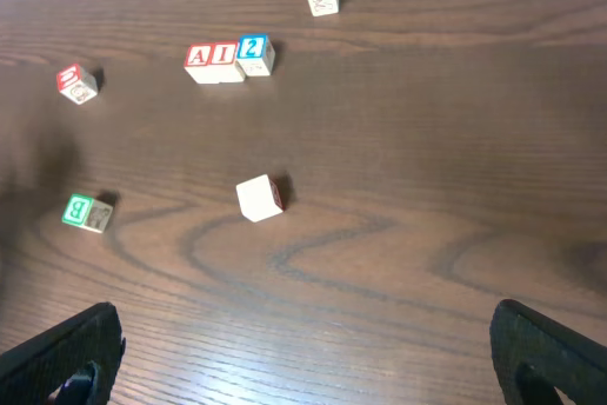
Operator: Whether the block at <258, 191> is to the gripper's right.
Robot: No.
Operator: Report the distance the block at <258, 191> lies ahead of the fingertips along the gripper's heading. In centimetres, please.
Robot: 23.7
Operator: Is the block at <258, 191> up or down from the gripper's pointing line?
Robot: down
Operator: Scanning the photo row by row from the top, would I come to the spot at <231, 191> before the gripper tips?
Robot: Yes.
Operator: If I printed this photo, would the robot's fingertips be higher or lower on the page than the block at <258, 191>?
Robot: Lower.
